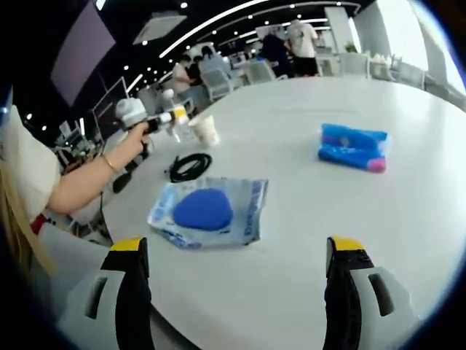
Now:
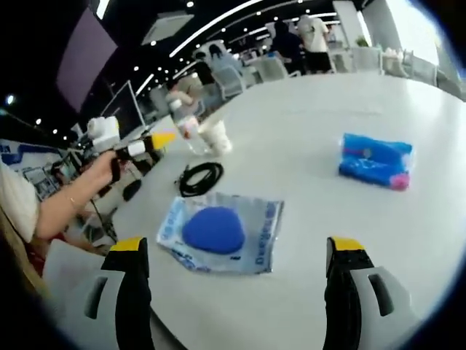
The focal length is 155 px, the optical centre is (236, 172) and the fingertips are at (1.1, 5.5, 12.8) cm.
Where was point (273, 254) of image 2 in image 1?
[261, 222]
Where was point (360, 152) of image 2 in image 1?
[338, 139]
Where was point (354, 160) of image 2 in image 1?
[333, 147]
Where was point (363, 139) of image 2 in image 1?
[341, 128]
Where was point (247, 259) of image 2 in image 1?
[236, 232]
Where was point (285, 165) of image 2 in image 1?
[269, 153]
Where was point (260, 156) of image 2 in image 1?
[246, 147]
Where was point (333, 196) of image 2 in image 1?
[314, 177]
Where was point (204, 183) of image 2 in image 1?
[193, 171]
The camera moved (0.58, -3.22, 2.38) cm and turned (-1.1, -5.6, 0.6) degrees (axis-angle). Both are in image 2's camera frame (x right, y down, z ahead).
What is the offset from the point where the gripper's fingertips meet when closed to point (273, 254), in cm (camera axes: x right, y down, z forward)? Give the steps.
In image 1: (261, 222)
Lens distortion: too large to triangulate
Estimated depth ≈ 16.4 cm
Right of the camera ≈ 4.5 cm
Down from the camera ≈ 9.9 cm
Offset = (right, down, depth) - fingertips = (4.5, 9.9, 16.4) - (1.1, 5.5, 12.8) = (3.4, 4.4, 3.6) cm
Between the fingers? no
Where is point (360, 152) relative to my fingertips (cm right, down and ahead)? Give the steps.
In image 1: (338, 139)
Lens distortion: too large to triangulate
Estimated depth ≈ 18.4 cm
Right of the camera ≈ 19.7 cm
Down from the camera ≈ -3.2 cm
Offset = (right, down, depth) - fingertips = (19.7, -3.2, 18.4) - (1.1, 5.5, 12.8) = (18.6, -8.7, 5.6) cm
Between the fingers? no
